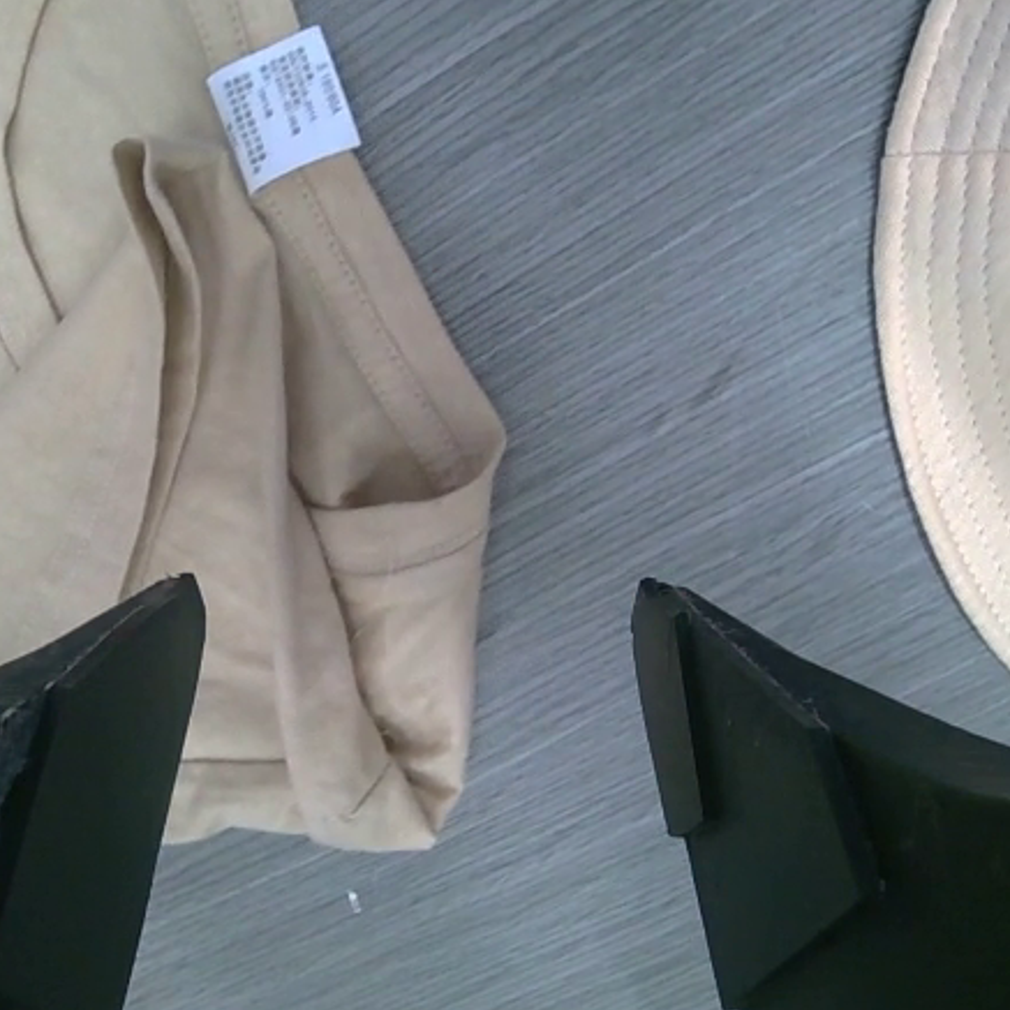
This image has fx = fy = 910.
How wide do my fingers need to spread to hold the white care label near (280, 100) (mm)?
Probably around 31 mm.
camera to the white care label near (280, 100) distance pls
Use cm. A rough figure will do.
Looks like 22 cm.
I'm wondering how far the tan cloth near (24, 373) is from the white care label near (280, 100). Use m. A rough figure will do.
Roughly 0.10 m.
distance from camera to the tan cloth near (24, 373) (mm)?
I'd say 239 mm.
